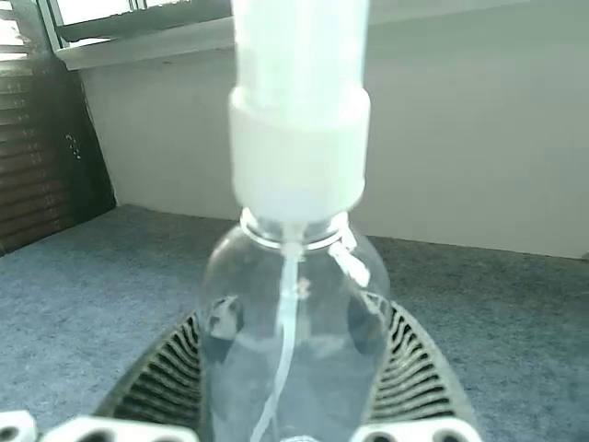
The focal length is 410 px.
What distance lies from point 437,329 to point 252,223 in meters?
0.289

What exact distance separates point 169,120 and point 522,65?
0.468 metres

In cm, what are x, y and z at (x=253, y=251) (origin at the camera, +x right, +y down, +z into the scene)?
(-1.2, 0.7, 9.2)

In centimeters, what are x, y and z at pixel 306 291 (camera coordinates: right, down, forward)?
(0.0, 1.5, 9.1)

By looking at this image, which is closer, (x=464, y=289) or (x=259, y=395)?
(x=259, y=395)

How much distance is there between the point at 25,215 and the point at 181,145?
0.873 ft

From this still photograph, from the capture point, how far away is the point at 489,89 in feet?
1.285

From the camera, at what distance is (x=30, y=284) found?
50.4cm

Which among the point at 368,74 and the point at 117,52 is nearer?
the point at 368,74

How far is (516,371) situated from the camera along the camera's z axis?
0.288m

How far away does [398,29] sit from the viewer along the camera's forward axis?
0.411 m

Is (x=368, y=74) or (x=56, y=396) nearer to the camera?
(x=56, y=396)

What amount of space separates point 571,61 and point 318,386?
1.250ft

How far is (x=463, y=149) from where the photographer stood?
42.6 cm

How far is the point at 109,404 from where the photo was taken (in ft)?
0.245

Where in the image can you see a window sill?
(138, 40)

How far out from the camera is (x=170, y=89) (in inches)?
23.46

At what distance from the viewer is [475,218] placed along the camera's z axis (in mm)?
447
